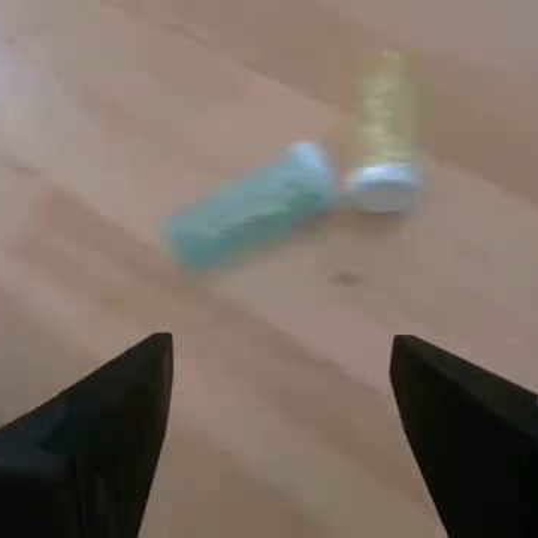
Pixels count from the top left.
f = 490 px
* **the white cap alignment move from the gripper axis:** right by 1.6 in, up by 0.9 in
* **the white cap along-axis distance ahead of gripper:** 3.1 in
